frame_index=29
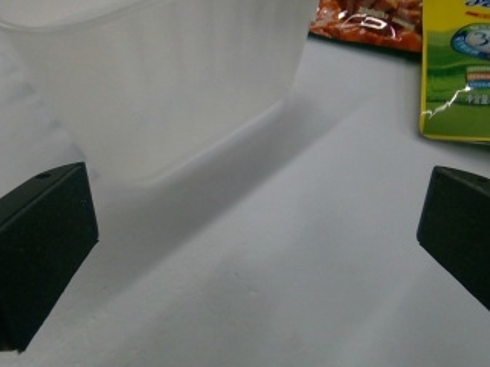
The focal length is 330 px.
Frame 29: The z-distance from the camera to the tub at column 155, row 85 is 0.128 meters.
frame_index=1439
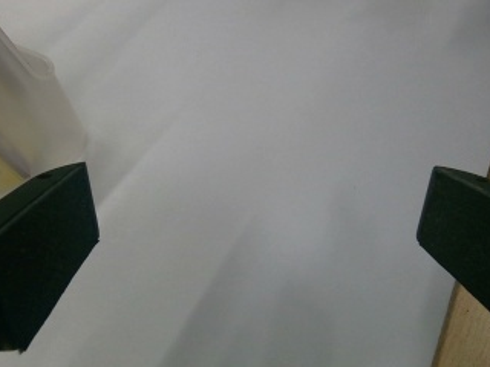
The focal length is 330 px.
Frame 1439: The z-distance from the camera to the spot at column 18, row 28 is 0.314 meters.
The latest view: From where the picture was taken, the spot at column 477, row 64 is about 0.203 meters away.
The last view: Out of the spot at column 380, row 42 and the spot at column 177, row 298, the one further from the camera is the spot at column 380, row 42.
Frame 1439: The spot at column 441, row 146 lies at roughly 0.171 meters from the camera.
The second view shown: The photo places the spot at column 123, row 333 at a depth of 0.134 meters.
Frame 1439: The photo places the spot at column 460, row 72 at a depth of 0.201 meters.
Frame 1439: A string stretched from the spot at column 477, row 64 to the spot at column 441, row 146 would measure 0.074 meters.
